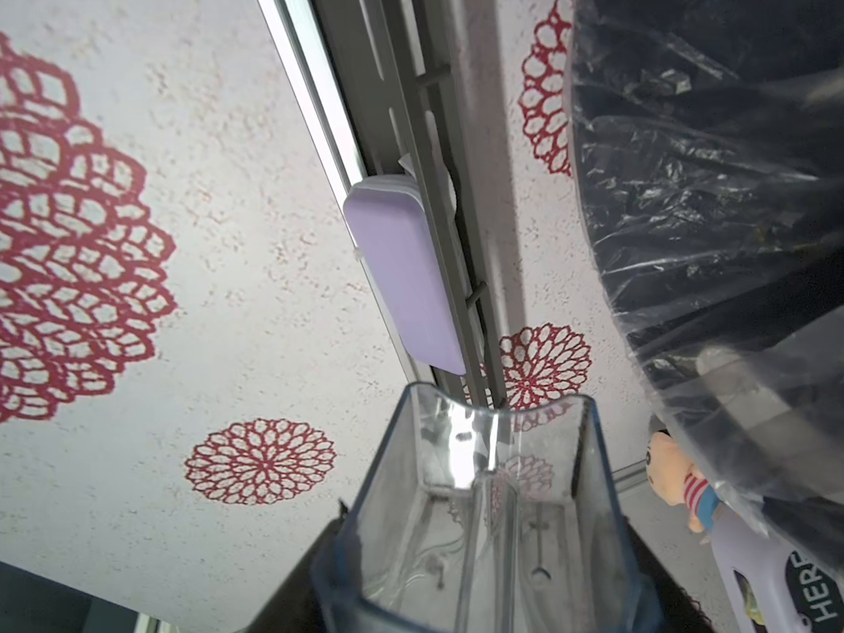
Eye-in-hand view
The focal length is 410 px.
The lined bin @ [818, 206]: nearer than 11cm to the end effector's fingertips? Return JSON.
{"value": false}
